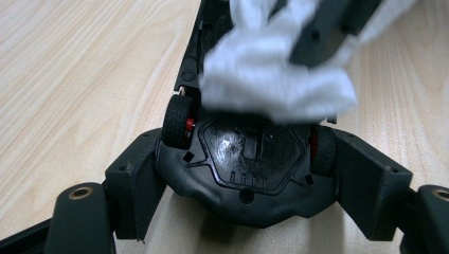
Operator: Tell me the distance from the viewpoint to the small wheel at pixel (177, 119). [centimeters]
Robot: 7.7 centimeters
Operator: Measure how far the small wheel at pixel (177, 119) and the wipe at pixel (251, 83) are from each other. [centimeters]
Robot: 2.7 centimeters
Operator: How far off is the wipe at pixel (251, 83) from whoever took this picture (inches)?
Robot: 2.8 inches
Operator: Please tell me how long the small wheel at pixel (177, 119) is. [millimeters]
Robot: 18 millimeters
